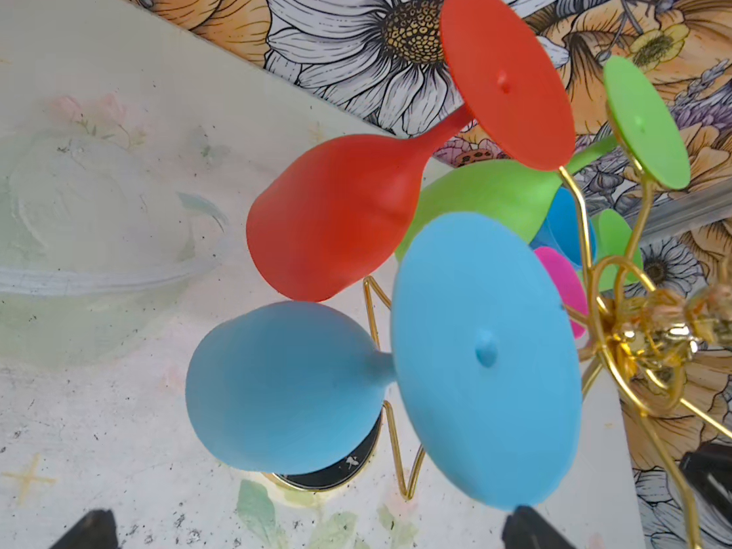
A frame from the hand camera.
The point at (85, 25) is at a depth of 0.401 m.
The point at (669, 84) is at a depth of 0.594 m.
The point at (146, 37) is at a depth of 0.437 m.
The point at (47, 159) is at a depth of 0.345 m.
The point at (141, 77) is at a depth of 0.421 m.
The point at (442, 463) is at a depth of 0.104 m.
